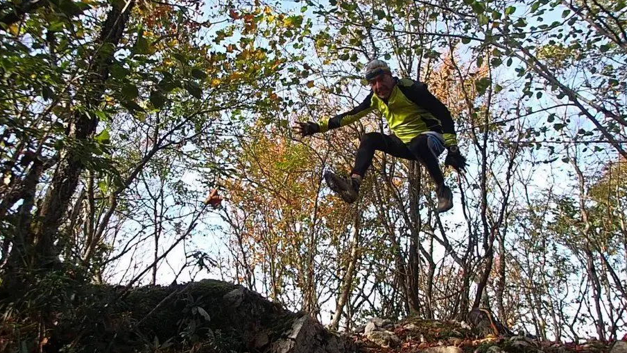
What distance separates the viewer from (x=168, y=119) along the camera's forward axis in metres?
5.23

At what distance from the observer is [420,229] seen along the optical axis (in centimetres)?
603

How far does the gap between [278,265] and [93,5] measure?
7.89 metres

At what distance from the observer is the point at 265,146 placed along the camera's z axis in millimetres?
9890

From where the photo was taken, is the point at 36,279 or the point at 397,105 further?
the point at 397,105

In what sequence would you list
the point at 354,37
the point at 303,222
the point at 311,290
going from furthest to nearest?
1. the point at 303,222
2. the point at 311,290
3. the point at 354,37

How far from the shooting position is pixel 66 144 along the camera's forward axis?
87.6 inches

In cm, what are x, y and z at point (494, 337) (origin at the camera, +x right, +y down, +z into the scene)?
(153, 136, 374)

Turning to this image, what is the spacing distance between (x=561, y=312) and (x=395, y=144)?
13.0m

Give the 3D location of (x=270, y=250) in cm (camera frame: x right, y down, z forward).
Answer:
(-86, 148, 876)

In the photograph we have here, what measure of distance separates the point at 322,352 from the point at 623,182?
37.3ft

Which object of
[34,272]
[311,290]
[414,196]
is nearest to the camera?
[34,272]

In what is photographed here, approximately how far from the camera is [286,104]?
19.0 ft

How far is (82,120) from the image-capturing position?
302cm

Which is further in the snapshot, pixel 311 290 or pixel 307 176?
pixel 307 176

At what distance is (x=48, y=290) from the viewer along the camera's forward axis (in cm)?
212

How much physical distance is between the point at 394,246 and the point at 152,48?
433 centimetres

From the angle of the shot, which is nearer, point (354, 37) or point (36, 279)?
point (36, 279)

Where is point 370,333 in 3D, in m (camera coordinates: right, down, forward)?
(0.53, 1.46, 4.09)

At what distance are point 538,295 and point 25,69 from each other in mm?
15007

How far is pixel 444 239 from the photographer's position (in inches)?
220

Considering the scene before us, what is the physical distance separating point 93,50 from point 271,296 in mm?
6993

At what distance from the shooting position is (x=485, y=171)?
515cm
